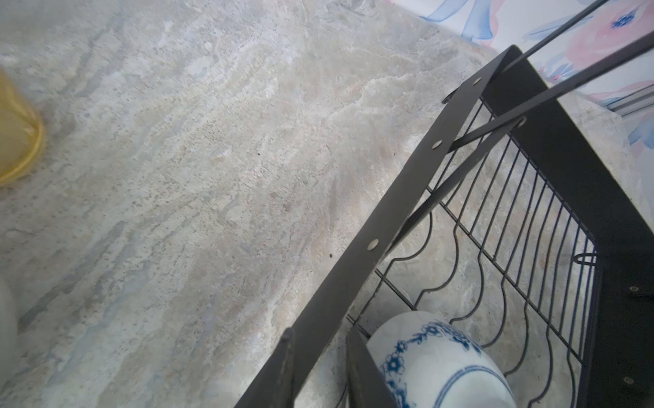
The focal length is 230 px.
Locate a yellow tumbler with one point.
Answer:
[17,141]

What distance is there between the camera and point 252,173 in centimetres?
17.6

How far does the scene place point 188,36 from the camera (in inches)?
7.09

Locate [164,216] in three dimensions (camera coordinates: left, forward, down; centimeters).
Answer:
(10.3, 15.0, 0.4)

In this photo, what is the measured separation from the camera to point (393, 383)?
0.125 m

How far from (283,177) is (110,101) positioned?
0.123 m

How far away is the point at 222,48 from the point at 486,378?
0.925 ft

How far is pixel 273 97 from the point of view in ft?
0.642

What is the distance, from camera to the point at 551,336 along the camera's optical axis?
0.846 ft

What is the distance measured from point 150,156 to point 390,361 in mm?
196

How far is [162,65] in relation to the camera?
0.553ft

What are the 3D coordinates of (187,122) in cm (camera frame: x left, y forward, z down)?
(9.8, 16.7, -5.9)

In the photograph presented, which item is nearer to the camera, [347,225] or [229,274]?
[229,274]

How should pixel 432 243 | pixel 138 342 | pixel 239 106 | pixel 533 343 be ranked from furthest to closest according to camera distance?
pixel 533 343
pixel 432 243
pixel 239 106
pixel 138 342

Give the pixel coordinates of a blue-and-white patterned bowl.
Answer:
[442,363]

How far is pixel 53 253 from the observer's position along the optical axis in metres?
0.127

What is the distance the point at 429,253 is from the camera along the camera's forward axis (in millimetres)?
221

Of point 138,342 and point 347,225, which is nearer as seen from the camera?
point 138,342
